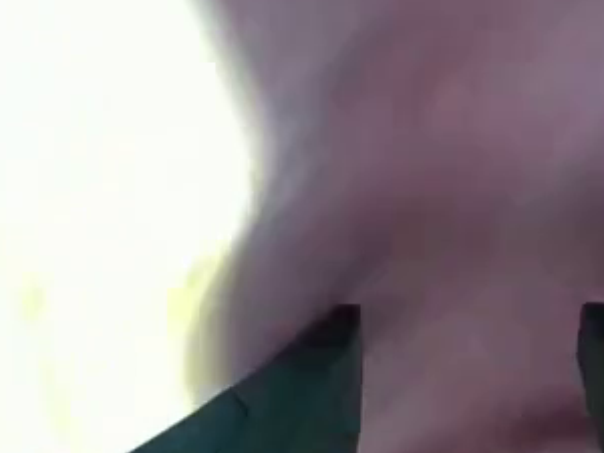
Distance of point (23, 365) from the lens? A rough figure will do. Roughly 26 cm from the viewpoint.
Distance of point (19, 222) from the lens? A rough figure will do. Roughly 27 cm from the viewpoint.
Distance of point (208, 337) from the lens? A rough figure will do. Roughly 22 cm from the viewpoint.
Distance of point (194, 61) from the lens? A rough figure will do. Roughly 24 cm from the viewpoint.
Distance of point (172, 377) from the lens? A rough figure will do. Roughly 23 cm from the viewpoint.
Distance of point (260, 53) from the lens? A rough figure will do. Roughly 22 cm from the viewpoint.
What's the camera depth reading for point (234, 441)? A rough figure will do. Roughly 7 cm from the viewpoint.
